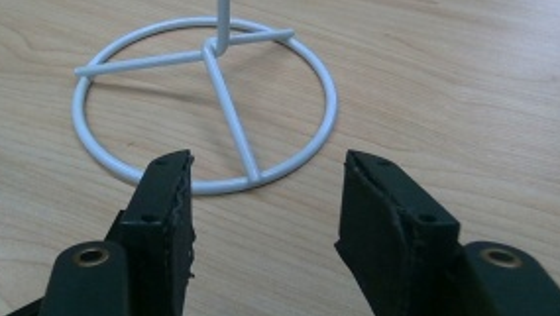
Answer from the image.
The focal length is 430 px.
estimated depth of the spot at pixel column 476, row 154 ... 21.0 centimeters
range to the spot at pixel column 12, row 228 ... 15.8 centimeters
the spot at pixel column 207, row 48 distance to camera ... 20.0 centimeters
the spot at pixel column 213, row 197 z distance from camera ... 17.8 centimeters
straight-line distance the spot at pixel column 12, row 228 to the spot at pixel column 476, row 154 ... 20.5 centimeters
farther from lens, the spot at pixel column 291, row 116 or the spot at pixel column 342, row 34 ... The spot at pixel column 342, row 34
